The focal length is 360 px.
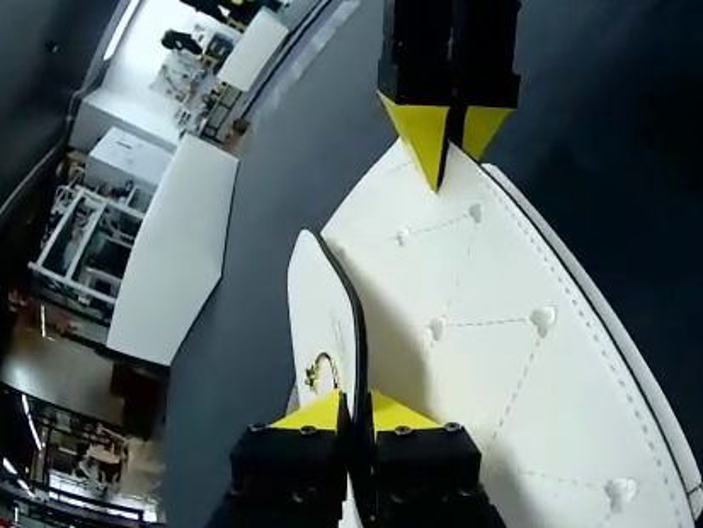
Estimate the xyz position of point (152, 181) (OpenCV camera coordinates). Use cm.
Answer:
(-259.8, -108.6, 411.2)

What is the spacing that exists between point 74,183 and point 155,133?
144.4 cm

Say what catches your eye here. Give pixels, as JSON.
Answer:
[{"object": "small gold fitting", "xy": [320, 372]}]

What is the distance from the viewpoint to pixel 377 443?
8.0 centimetres

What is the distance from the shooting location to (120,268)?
10.160 feet

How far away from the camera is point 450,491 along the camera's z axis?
6.3 cm

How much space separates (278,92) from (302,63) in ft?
0.32

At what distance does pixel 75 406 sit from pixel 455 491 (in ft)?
14.25

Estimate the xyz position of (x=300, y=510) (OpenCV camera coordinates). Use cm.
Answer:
(-1.1, 5.2, 6.3)

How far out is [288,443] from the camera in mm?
82

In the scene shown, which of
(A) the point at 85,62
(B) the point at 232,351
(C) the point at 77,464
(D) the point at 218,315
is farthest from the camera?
(A) the point at 85,62

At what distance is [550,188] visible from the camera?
0.509 ft

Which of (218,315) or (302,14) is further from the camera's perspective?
(302,14)

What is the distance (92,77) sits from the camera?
4.04m

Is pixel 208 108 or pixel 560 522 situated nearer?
pixel 560 522

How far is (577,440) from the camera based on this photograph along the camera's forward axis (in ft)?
0.22

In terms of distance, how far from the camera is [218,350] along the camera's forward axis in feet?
1.45

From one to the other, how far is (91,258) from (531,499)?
393.5cm
